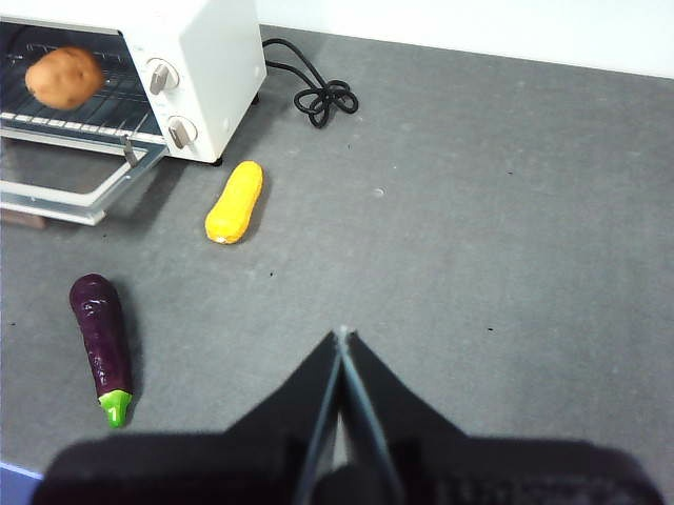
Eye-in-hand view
Input: Point to a purple eggplant, then give the depth in inches.
Output: (100, 332), 18.2 inches
Input: Camera distance of the cream-white oven at pixel (216, 54)? Give it in inches.
Output: 21.9
Input: what is distance of the surface at (159, 304) to the camera
Give it in inches.
Output: 20.5
Input: How far into the scene is the orange-brown potato, counting from the camera? Give it in inches.
Output: 21.5
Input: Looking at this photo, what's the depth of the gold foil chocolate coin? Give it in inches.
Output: not in view
Input: Tell me the distance from the viewpoint to the surface at (635, 399). Give it in inches.
Output: 17.8
Input: Check whether the camera can see a small yellow fruit.
Output: yes
